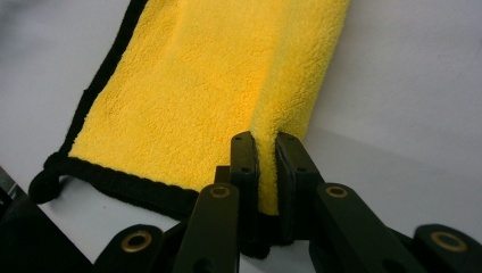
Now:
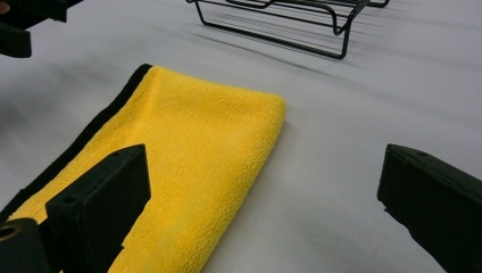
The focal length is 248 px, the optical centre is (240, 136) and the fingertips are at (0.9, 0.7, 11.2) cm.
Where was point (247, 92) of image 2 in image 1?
out of view
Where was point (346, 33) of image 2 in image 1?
out of view
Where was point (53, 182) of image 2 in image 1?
[115, 77]
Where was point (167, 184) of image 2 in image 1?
[249, 41]
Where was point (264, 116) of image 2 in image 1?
out of view
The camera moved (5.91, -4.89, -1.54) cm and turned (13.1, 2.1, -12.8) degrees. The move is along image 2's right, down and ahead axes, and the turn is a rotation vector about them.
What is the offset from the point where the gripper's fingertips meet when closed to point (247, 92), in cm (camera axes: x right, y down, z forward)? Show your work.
Match in image 1: out of view, so can't triangulate
Depth by eye ≈ 18.9 cm
Right of the camera = (x − centre x) × depth ÷ focal length = (247 − 240) × 18.9 ÷ 248 = 0.5 cm
Down from the camera = (y − centre y) × depth ÷ focal length = (92 − 136) × 18.9 ÷ 248 = -3.4 cm
Offset = (right, down, depth) − fingertips = (0.5, -3.4, 18.9) − (0.9, 0.7, 11.2) = (-0.4, -4.1, 7.7) cm
Between the fingers? no
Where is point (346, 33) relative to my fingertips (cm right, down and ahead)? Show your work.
Match in image 1: out of view, so can't triangulate
Depth by eye ≈ 21.6 cm
Right of the camera = (x − centre x) × depth ÷ focal length = (346 − 240) × 21.6 ÷ 248 = 9.2 cm
Down from the camera = (y − centre y) × depth ÷ focal length = (33 − 136) × 21.6 ÷ 248 = -9.0 cm
Offset = (right, down, depth) − fingertips = (9.2, -9.0, 21.6) − (0.9, 0.7, 11.2) = (8.3, -9.7, 10.4) cm
Between the fingers? no
